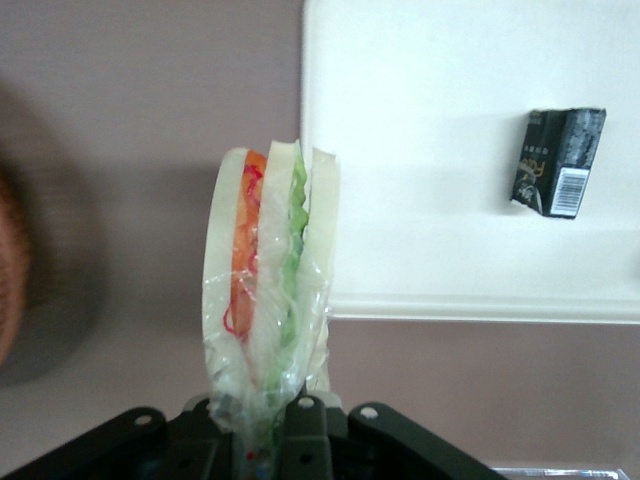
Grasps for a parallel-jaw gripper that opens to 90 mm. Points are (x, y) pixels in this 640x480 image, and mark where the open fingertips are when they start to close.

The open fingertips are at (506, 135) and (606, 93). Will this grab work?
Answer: Yes

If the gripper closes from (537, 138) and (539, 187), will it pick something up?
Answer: No

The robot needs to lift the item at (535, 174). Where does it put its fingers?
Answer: [[528, 218], [583, 102]]

